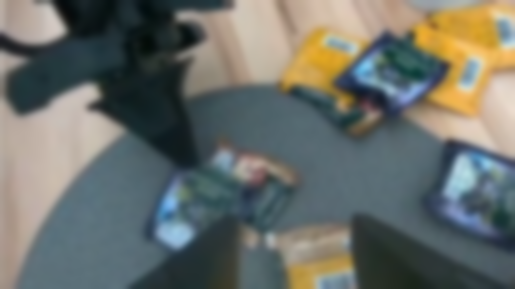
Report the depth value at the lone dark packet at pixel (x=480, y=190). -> 26.5 cm
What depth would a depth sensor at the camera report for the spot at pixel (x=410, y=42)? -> 33.0 cm
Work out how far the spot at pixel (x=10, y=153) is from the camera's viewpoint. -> 35.1 cm
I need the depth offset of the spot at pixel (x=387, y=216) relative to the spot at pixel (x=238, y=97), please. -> -6.0 cm
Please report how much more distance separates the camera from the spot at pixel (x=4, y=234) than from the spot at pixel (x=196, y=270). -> 24.7 cm
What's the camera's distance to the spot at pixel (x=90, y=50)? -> 18.5 cm
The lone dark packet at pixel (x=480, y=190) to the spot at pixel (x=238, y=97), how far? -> 19.8 cm
